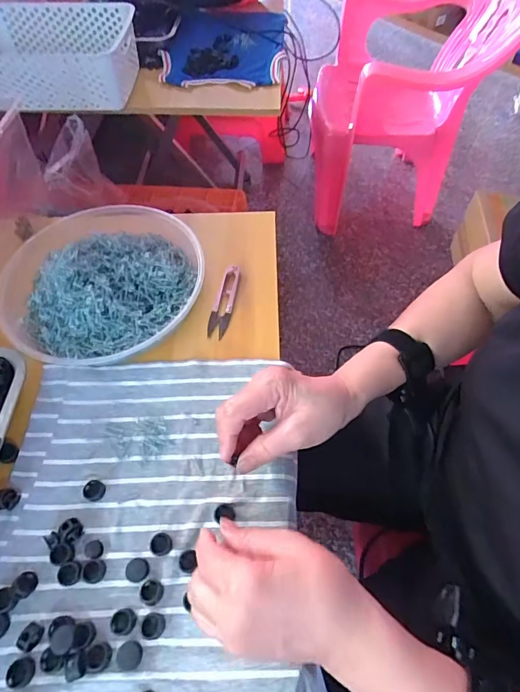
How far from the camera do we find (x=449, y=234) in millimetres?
1247

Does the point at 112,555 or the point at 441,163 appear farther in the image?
the point at 441,163

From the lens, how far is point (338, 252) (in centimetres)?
121.7

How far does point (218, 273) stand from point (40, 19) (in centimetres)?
72.9

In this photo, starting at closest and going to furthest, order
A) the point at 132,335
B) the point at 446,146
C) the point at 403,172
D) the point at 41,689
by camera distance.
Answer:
the point at 41,689
the point at 132,335
the point at 446,146
the point at 403,172

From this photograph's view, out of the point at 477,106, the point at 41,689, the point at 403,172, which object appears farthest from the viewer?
the point at 477,106

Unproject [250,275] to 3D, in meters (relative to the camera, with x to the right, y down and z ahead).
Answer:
(-0.012, -0.091, 0.530)

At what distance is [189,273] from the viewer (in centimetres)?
50.8

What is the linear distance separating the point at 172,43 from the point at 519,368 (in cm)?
97.1

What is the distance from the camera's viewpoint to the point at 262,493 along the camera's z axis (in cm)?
40.1

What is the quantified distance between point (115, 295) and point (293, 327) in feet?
2.238

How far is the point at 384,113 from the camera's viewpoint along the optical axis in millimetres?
963

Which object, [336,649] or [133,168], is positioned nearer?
[336,649]

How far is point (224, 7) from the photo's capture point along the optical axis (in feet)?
2.955

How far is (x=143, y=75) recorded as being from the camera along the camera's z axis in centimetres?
85.5

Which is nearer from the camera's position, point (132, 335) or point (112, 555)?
point (112, 555)

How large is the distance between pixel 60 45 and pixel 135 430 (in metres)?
0.870

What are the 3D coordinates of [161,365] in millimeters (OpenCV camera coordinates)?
(-105, 19, 468)

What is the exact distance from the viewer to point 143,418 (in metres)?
0.441

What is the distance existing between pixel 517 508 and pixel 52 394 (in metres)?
0.424

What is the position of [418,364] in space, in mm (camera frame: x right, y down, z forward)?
(152, 17, 396)

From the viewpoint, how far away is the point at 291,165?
4.406 ft

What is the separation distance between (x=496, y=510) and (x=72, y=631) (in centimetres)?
32.3
